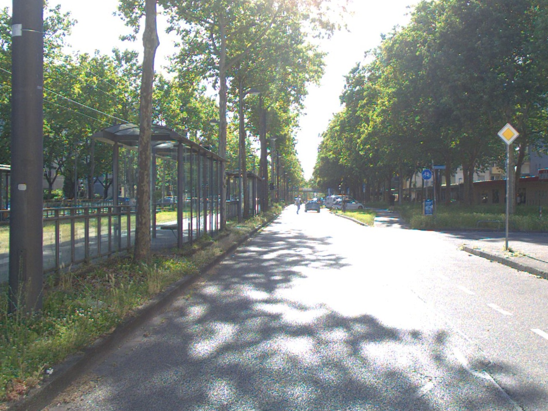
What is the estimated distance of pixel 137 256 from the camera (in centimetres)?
1265

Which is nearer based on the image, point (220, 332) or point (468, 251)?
point (220, 332)

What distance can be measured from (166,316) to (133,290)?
614mm

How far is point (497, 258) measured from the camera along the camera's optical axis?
16.8m

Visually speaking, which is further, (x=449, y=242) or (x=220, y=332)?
(x=449, y=242)

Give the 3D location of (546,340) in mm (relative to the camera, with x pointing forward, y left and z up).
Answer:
(7531, -3043, -1440)

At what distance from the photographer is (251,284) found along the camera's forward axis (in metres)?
12.3

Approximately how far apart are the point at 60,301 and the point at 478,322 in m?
5.12

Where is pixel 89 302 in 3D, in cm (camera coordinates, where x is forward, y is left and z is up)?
(834, 220, -110)

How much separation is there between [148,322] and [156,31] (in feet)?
19.9

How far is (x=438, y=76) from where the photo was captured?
41.2m

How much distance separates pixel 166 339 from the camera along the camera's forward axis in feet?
25.1

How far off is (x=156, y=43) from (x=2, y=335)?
7.28 metres

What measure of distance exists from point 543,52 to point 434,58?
28.0 feet

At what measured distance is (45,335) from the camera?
21.6 ft

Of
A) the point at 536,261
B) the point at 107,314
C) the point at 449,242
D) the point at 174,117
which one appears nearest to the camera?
the point at 107,314

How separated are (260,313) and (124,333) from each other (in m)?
2.43

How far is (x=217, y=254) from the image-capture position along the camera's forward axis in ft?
54.3

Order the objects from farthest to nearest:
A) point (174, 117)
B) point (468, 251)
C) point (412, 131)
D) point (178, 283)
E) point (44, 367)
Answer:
1. point (174, 117)
2. point (412, 131)
3. point (468, 251)
4. point (178, 283)
5. point (44, 367)

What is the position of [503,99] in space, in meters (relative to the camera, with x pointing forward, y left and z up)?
(36.81, -12.55, 5.53)

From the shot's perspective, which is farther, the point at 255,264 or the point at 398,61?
the point at 398,61

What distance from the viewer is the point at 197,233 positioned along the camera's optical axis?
17543 millimetres

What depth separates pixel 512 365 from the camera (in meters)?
6.36
